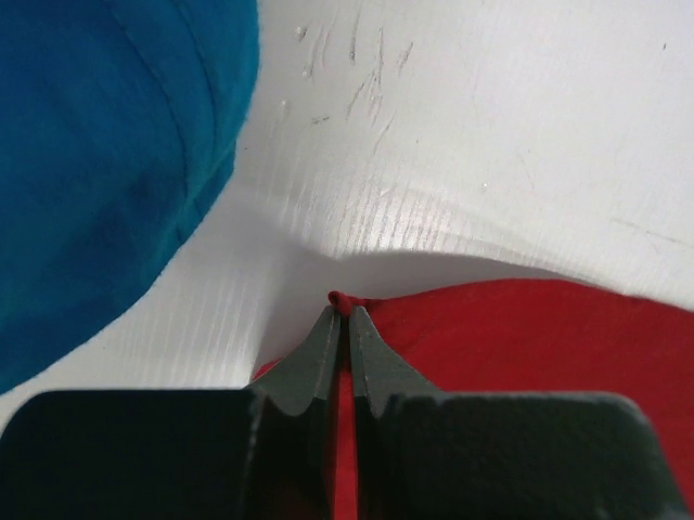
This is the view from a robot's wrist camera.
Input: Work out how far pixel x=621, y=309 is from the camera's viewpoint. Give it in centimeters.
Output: 20
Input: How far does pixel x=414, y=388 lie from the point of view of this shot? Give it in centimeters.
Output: 8
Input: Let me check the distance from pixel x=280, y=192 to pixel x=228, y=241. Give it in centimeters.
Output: 3
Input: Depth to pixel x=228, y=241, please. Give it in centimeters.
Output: 17
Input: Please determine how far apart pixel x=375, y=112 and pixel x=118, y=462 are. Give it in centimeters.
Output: 16
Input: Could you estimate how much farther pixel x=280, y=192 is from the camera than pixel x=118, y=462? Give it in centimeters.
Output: 14
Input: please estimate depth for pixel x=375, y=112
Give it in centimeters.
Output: 17
